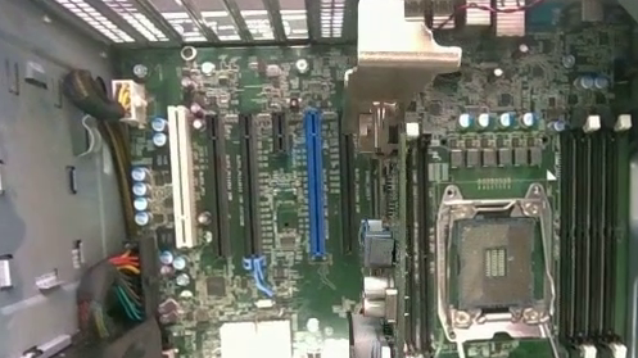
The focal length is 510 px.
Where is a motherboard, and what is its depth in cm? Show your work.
Position in the image: (267, 204)
Edges: (141, 232), (624, 225)
Span in the image = sqrt((624 - 141)^2 + (232 - 225)^2) = 483 px
Actual span: about 31.4 cm
Depth = focal length * actual span / span in the image = 510 * 31.4 / 483 = 33.2 cm
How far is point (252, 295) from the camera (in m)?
0.328
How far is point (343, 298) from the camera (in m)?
0.330
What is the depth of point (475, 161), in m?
0.320
